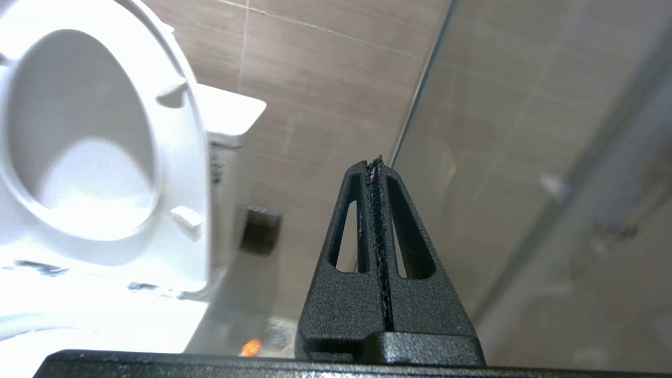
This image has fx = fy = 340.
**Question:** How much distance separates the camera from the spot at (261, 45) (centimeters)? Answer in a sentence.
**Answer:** In camera coordinates, the spot at (261, 45) has a depth of 70 cm.

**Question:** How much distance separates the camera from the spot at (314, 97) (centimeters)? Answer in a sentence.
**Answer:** In camera coordinates, the spot at (314, 97) has a depth of 75 cm.

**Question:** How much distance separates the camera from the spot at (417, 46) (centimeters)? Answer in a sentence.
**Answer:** In camera coordinates, the spot at (417, 46) has a depth of 68 cm.

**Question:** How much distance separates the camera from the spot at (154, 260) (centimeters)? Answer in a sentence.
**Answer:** In camera coordinates, the spot at (154, 260) has a depth of 64 cm.

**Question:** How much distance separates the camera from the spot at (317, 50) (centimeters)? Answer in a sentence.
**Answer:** In camera coordinates, the spot at (317, 50) has a depth of 70 cm.

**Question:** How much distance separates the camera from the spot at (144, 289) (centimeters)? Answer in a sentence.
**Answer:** In camera coordinates, the spot at (144, 289) has a depth of 65 cm.

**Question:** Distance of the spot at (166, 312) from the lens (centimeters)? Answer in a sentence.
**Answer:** The z-distance from the camera to the spot at (166, 312) is 63 cm.

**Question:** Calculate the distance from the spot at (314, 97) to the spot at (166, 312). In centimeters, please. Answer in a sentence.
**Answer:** The direct distance between the spot at (314, 97) and the spot at (166, 312) works out to 53 cm.

